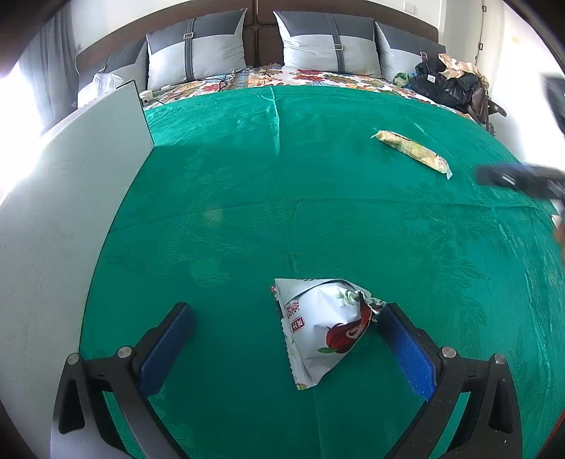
Find the real distance, not the image one, between the spot at (364,151) and the spot at (226,378). Report lengths in inches. Round it. Tell me briefly.
Taking depth into account, the spot at (364,151) and the spot at (226,378) are 9 in apart.
What's the z-distance of the spot at (384,314) from the camera, in inches? Round it. Tell me briefly.
From the lens, the spot at (384,314) is about 4 in away.
distance the spot at (368,74) and the spot at (384,314)
Report lengths in inches. Round it. Tell me briefly.
Straight-line distance, the spot at (368,74) to the spot at (384,314): 51 in.
Estimate depth: the spot at (270,128). Report lengths in inches. Round it. Tell me briefly.
In this image, the depth of the spot at (270,128) is roughly 9 in.
Report the depth value at the spot at (368,74). Report lengths in inches. Round it. Tell me briefly.
The spot at (368,74) lies at roughly 34 in from the camera.
